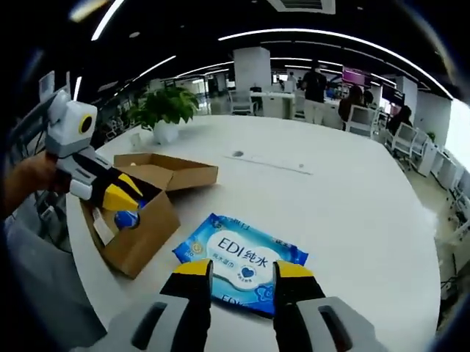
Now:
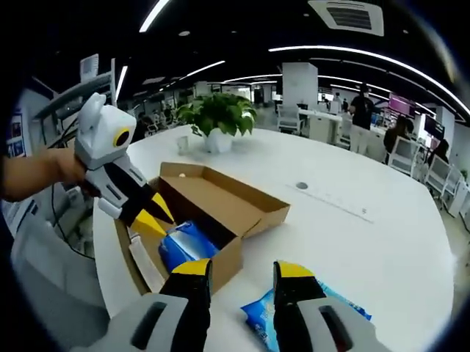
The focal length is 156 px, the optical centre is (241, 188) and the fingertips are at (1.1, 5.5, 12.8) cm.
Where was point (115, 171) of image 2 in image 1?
[82, 159]
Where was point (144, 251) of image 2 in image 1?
[103, 223]
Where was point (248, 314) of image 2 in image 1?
[176, 254]
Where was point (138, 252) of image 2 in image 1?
[99, 225]
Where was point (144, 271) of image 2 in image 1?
[103, 237]
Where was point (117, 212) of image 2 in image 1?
[88, 190]
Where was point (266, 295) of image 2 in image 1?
[190, 236]
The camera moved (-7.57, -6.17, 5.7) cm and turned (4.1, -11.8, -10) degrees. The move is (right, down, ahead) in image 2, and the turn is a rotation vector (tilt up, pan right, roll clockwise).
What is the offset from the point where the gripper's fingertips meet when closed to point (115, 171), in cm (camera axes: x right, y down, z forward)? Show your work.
In image 1: (82, 159)
Lens distortion: too large to triangulate
Depth by eye ≈ 15.9 cm
Right of the camera ≈ -17.1 cm
Down from the camera ≈ -2.3 cm
From the fingertips = (right, down, depth) − fingertips = (-17.1, -2.3, 15.9) − (1.1, 5.5, 12.8) = (-18.2, -7.8, 3.1) cm
Between the fingers? no
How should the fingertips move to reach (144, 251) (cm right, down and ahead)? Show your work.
In image 1: (103, 223)
Lens distortion: too large to triangulate
Depth by eye ≈ 20.2 cm
Right of the camera ≈ -15.9 cm
Down from the camera ≈ 10.3 cm
From the fingertips = (right, down, depth) − fingertips = (-15.9, 10.3, 20.2) − (1.1, 5.5, 12.8) = (-17.0, 4.8, 7.4) cm
Between the fingers? no
